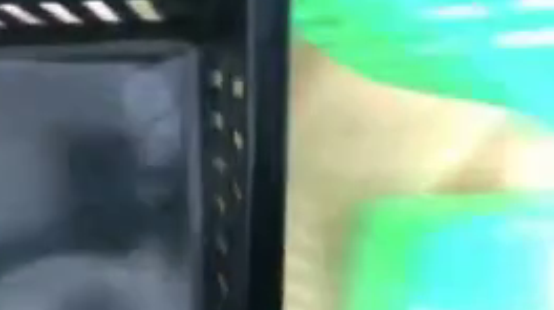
(1) farther from camera: the spot at pixel column 458, row 216 or the spot at pixel column 135, row 34?
Solution: spot at pixel column 458, row 216
(2) Where along the depth axis is the spot at pixel column 78, row 220, counting from the camera, in mm? Just the number.
Solution: 158
(3) Camera distance of the spot at pixel column 282, row 78, in mm? Just the number.
Solution: 78
